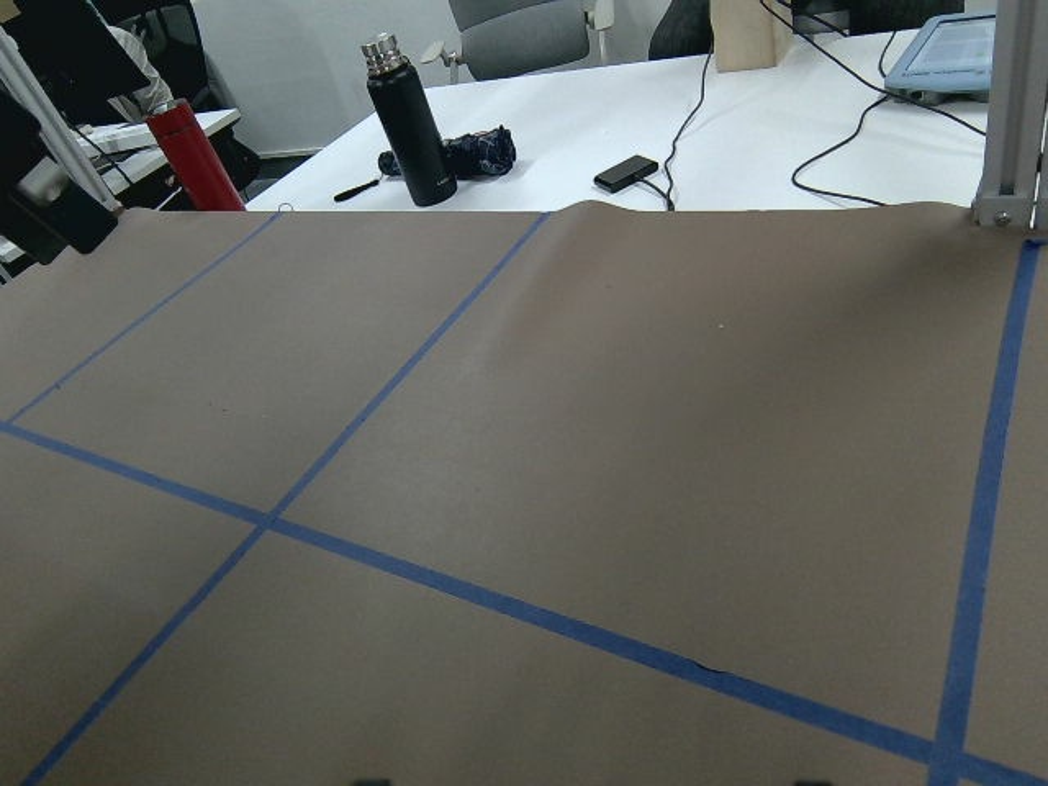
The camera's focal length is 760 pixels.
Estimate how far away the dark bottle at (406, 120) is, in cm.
99.0
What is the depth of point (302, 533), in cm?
48.7
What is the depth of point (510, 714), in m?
0.350
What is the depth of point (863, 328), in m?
0.477
